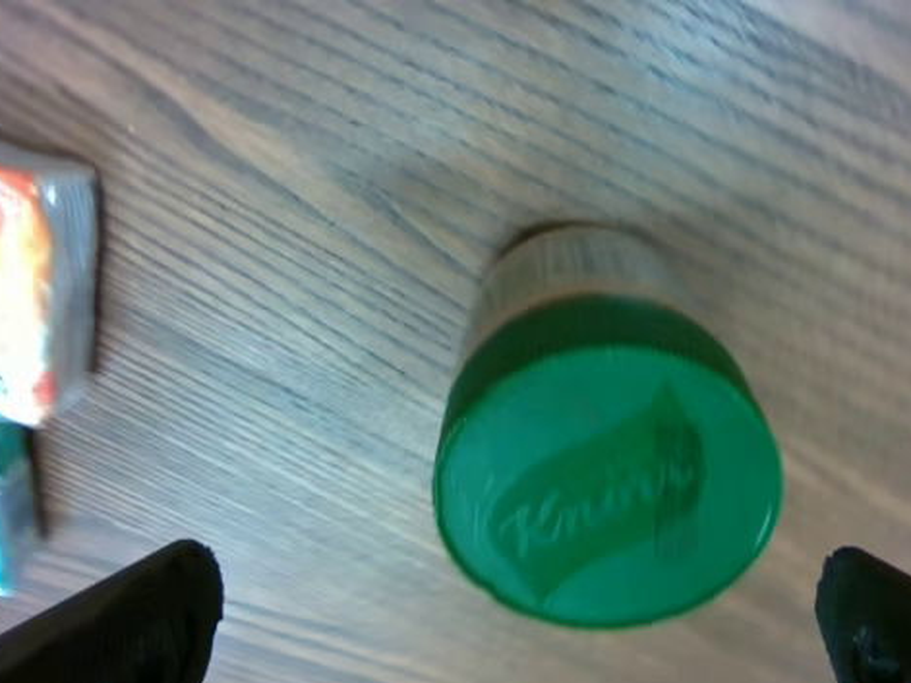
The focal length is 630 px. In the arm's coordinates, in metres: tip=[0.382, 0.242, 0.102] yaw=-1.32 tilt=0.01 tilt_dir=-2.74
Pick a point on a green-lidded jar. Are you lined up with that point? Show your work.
Green-lidded jar: pixel (608, 475)
Spot straight below the gripper: (521, 509)
Offset right in the image: about 0.014 m
Offset up in the image: about 0.008 m
Image right, in the arm's axes = (cos(yaw), sin(yaw)) = (cos(-1.32), sin(-1.32)) = (0.248, -0.969)
Image up, in the arm's axes = (-sin(yaw), cos(yaw)) = (0.969, 0.248)
Move = offset right * image right + offset up * image up = 0.014 * (0.248, -0.969) + 0.008 * (0.969, 0.248) = (0.011, -0.012) m
Target = tip + move = (0.382, 0.242) + (0.011, -0.012) = (0.393, 0.230) m
Distance to move = sqrt(0.011^2 + (-0.012)^2) = 0.016 m
Lined up (within 0.02 m)? 0.016 < 0.02, so yes
